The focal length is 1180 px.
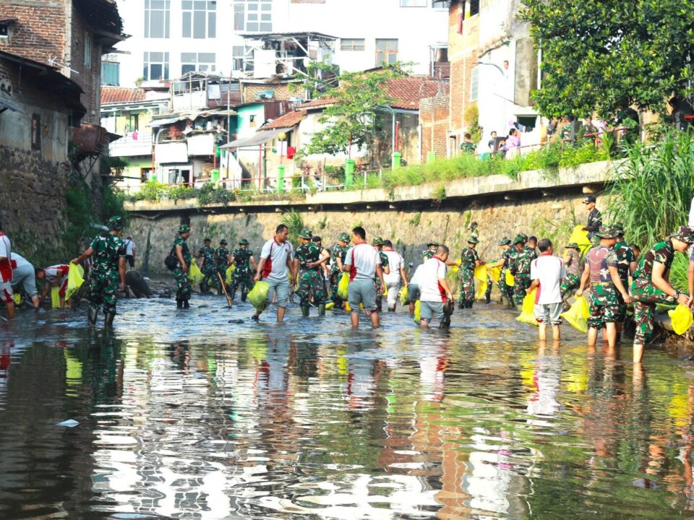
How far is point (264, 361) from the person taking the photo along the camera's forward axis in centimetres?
1339

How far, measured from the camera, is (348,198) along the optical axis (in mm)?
44345

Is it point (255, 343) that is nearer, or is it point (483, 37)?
point (255, 343)

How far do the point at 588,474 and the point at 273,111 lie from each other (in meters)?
66.4

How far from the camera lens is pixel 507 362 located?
45.6 feet

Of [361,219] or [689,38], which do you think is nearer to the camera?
[689,38]

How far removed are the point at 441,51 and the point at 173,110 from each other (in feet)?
63.1

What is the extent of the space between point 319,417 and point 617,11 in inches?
725

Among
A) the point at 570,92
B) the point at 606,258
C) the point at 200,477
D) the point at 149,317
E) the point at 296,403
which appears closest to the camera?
the point at 200,477

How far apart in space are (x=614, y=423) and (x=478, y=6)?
41.5 meters

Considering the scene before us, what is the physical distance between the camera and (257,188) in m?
57.1

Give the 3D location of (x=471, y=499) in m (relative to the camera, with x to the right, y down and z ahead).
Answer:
(0.66, 1.26, 6.19)

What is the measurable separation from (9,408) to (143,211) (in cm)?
5338

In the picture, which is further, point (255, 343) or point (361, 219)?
point (361, 219)

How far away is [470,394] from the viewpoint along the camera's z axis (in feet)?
34.8

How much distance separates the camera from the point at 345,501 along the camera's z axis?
20.0 ft

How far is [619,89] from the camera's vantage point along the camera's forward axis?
24.6 meters

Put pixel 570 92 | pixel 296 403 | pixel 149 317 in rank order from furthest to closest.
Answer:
1. pixel 570 92
2. pixel 149 317
3. pixel 296 403

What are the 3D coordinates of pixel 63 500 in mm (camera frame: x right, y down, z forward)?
(-1444, 1227, 6000)

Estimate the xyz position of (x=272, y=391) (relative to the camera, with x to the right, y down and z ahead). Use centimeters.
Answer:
(-67, 118, 1060)

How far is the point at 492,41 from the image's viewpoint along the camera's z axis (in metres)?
45.1

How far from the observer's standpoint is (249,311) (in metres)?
25.0

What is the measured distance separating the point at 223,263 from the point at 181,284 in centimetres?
656
